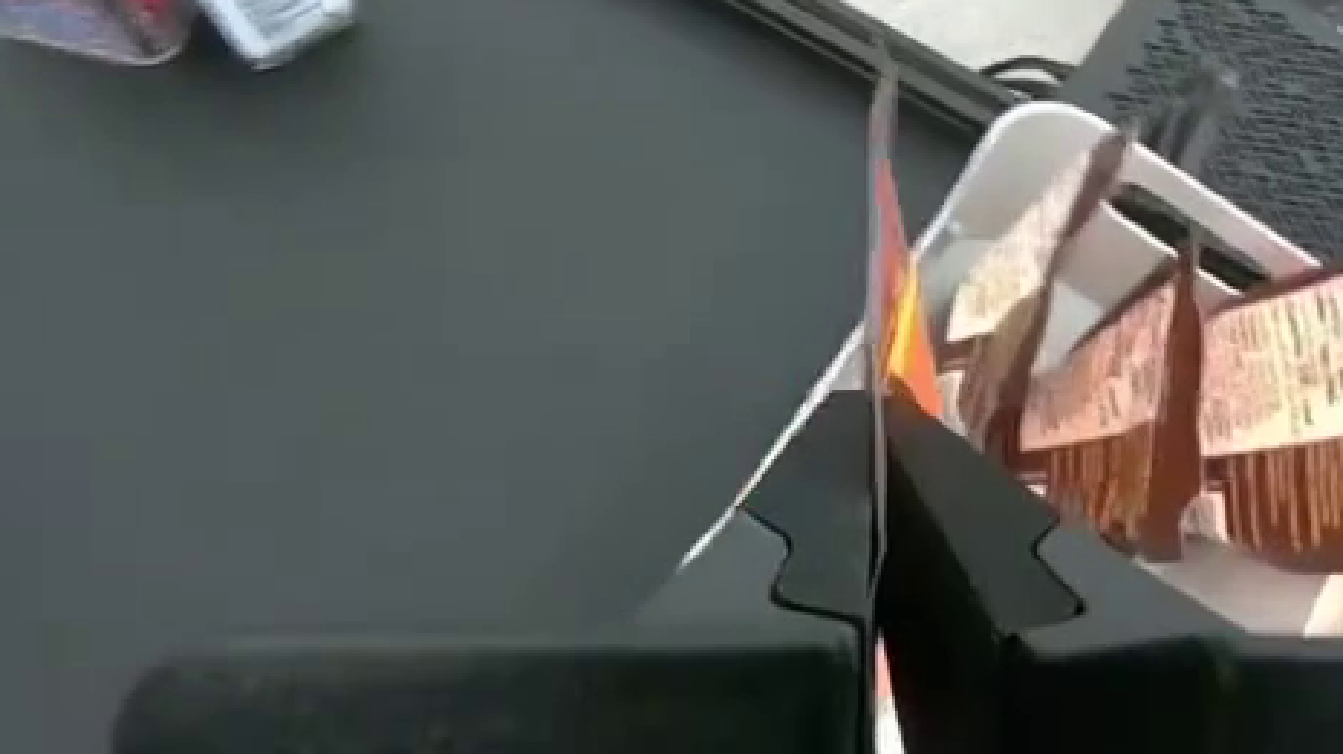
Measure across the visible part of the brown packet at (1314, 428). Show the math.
Actual size ~ 7.8 cm
Edges: (1287, 278), (1340, 570)
Size in the image = sqrt((1340 - 1287)**2 + (570 - 278)**2) = 297 px
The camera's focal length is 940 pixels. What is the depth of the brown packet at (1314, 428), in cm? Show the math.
Distance = focal length * actual size / size in the image = 940 * 7.8 / 297 = 24.7 cm
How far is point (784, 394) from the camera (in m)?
0.32
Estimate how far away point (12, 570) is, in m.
0.27
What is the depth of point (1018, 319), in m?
0.24
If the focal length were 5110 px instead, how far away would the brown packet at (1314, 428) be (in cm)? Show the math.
Distance = focal length * actual size / size in the image = 5110 * 7.8 / 297 = 134.2 cm
